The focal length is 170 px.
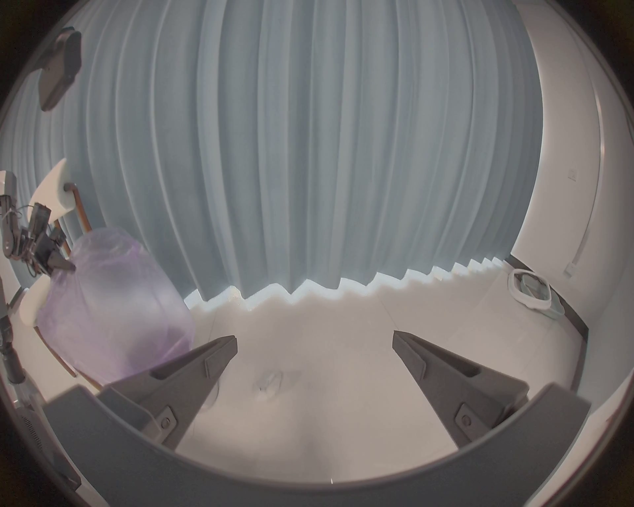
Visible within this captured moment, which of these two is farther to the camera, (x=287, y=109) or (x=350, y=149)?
(x=350, y=149)

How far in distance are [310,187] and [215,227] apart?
1.348 feet

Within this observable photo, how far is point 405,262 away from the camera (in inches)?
31.48

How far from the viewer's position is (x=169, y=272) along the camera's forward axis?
2.028ft

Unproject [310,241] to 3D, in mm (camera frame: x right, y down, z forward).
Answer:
(-20, -53, 725)

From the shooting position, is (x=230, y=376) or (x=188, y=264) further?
(x=188, y=264)

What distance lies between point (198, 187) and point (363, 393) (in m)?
0.897

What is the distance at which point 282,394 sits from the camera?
0.434 metres

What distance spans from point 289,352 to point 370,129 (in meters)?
0.811

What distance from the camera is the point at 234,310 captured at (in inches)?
28.48

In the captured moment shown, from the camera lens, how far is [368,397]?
1.374 ft

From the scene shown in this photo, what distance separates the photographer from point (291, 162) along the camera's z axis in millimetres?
488

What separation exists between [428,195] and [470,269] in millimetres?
767

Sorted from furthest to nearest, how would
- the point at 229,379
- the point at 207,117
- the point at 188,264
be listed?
the point at 188,264 > the point at 229,379 > the point at 207,117

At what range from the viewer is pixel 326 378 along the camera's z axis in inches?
19.08

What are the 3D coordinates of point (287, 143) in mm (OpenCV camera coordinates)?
(-83, -324, 448)

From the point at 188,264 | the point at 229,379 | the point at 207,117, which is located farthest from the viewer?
the point at 188,264

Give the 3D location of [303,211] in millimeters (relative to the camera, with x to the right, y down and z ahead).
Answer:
(-44, -160, 628)

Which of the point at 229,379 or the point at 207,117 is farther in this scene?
the point at 229,379

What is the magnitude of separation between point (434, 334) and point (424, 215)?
1.679 feet

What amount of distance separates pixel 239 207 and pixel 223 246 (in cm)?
20.3

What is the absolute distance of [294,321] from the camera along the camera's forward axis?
68.9cm

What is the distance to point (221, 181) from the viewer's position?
1.549ft
